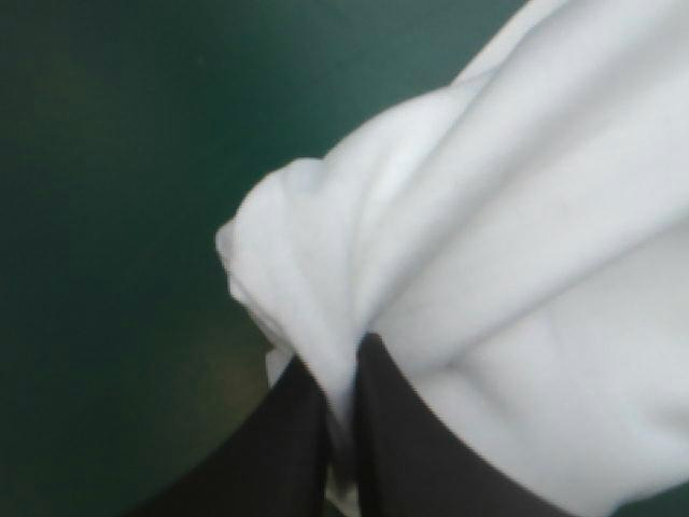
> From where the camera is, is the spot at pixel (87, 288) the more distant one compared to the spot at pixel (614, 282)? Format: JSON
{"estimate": true}
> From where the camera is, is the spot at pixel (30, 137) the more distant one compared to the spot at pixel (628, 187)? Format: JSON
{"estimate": true}
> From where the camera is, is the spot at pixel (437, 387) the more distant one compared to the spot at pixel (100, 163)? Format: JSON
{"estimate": false}
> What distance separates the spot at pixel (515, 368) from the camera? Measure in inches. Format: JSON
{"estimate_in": 5.4}
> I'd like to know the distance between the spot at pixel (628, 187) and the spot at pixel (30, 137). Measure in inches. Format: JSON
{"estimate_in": 7.1}
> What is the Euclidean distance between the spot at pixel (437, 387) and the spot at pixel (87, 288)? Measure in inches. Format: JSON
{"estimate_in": 4.6}
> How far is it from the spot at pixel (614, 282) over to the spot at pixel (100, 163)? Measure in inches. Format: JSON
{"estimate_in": 6.2}
